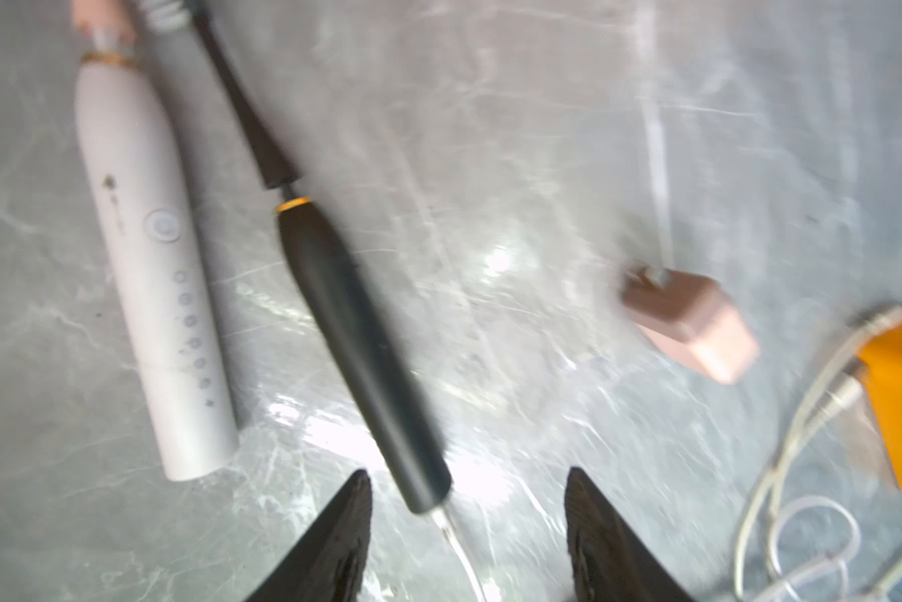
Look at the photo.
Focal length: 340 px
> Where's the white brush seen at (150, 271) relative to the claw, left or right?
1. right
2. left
2
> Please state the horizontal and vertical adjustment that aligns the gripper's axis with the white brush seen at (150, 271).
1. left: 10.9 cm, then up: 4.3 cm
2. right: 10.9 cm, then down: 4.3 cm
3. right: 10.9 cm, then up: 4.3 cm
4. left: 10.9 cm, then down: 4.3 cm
1
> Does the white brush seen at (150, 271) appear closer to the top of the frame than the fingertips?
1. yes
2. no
1
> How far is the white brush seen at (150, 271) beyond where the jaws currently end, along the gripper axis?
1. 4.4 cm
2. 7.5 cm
1
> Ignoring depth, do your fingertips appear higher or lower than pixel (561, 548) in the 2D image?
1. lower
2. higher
2
